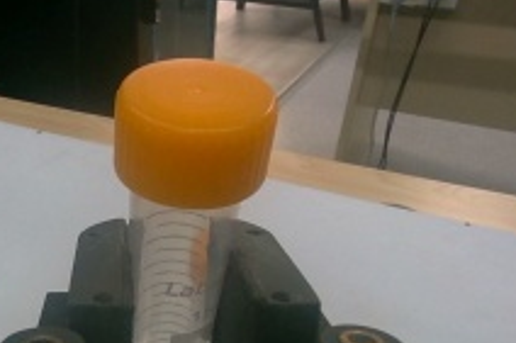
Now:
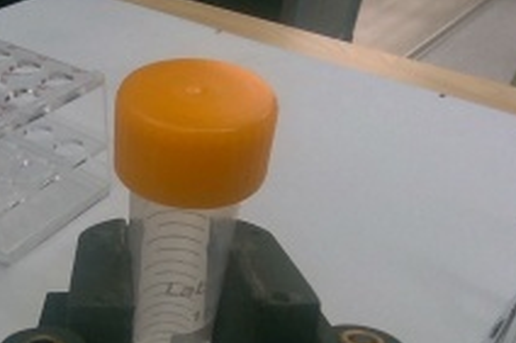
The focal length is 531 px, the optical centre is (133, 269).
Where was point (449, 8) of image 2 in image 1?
[293, 65]
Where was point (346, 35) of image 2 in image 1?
hidden
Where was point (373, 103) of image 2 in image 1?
hidden
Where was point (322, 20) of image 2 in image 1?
hidden
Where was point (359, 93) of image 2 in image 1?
hidden
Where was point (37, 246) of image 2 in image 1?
out of view
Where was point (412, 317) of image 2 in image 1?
out of view
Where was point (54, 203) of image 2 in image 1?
out of view
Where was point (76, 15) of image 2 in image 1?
out of view
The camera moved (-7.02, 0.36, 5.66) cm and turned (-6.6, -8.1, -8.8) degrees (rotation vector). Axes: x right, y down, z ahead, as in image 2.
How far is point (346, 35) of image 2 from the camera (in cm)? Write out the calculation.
Match in image 1: hidden, so can't triangulate
Depth ≈ 192.0 cm
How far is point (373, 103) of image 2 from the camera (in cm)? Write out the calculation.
Match in image 1: hidden, so can't triangulate
Depth ≈ 38.4 cm
